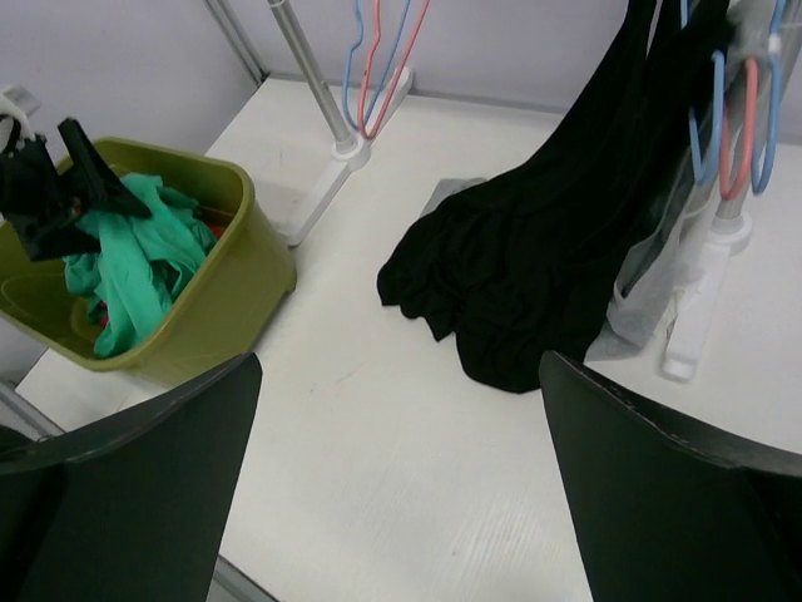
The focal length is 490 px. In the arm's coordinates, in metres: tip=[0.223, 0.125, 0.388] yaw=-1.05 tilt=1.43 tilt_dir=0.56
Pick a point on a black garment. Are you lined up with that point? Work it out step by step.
Black garment: pixel (510, 269)
Where the gripper would land if lowered vertically: (509, 525)
Offset right in the image ≈ 0.033 m
Offset up in the image ≈ 0.268 m
Image right, in the arm's axes = (cos(yaw), sin(yaw)) = (cos(-1.05), sin(-1.05)) = (0.498, -0.867)
Image up, in the arm's axes = (-sin(yaw), cos(yaw)) = (0.867, 0.498)
Move = offset right × image right + offset up × image up = 0.033 × (0.498, -0.867) + 0.268 × (0.867, 0.498) = (0.249, 0.105) m
New position = tip + move = (0.223, 0.125) + (0.249, 0.105) = (0.472, 0.230) m
Length of the move = √(0.249² + 0.105²) = 0.270 m
Lined up (within 0.02 m)? 0.270 ≥ 0.02, so no
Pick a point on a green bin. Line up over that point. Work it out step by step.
Green bin: pixel (221, 312)
Where the gripper would land if lowered vertically: (509, 525)
Offset right in the image ≈ -0.287 m
Offset up in the image ≈ 0.215 m
Image right, in the arm's axes = (cos(yaw), sin(yaw)) = (cos(-1.05), sin(-1.05)) = (0.498, -0.867)
Image up, in the arm's axes = (-sin(yaw), cos(yaw)) = (0.867, 0.498)
Move = offset right × image right + offset up × image up = -0.287 × (0.498, -0.867) + 0.215 × (0.867, 0.498) = (0.043, 0.356) m
New position = tip + move = (0.223, 0.125) + (0.043, 0.356) = (0.266, 0.481) m
Length of the move = √(0.043² + 0.356²) = 0.359 m
Lined up to begin with (within 0.02 m)? 0.359 ≥ 0.02, so no
